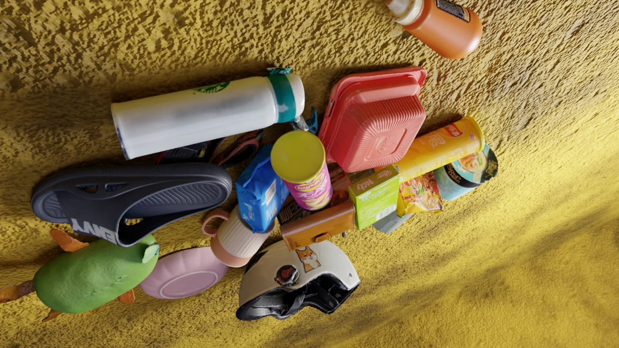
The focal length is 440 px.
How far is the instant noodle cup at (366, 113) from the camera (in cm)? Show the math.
Edge pixels: (323, 118), (425, 118)
Real span across the line of sight ≈ 15.8 cm
Span in the image = 425 − 323 = 102 px
Distance from the camera = focal length × real span / span in the image = 440 × 15.8 / 102 = 68.2 cm
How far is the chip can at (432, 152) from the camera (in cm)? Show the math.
Edge pixels: (392, 165), (480, 128)
Real span across the line of sight ≈ 17.9 cm
Span in the image = √((480 − 392)² + (165 − 128)²) = 95 px
Distance from the camera = focal length × real span / span in the image = 440 × 17.9 / 95 = 82.9 cm
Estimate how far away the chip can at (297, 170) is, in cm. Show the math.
Edge pixels: (282, 135), (329, 203)
Real span across the line of sight ≈ 12.4 cm
Span in the image = √((329 − 282)² + (203 − 135)²) = 83 px
Distance from the camera = focal length × real span / span in the image = 440 × 12.4 / 83 = 65.7 cm
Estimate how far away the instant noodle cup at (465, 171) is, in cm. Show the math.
Edge pixels: (438, 188), (496, 158)
Real span across the line of sight ≈ 13.7 cm
Span in the image = √((496 − 438)² + (188 − 158)²) = 65 px
Distance from the camera = focal length × real span / span in the image = 440 × 13.7 / 65 = 92.7 cm
